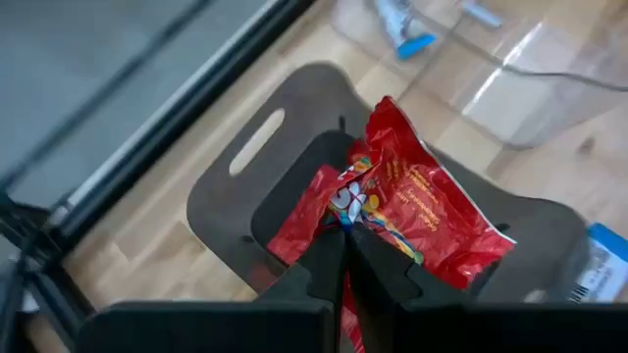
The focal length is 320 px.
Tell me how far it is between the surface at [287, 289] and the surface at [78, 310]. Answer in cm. ~28.8 centimeters
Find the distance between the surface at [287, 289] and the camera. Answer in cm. ~6.3 centimeters
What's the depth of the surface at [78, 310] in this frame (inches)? ~10.2 inches
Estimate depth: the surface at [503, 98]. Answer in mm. ~269 millimeters
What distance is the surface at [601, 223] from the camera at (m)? ~0.232 meters
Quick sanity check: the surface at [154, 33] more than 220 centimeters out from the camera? no
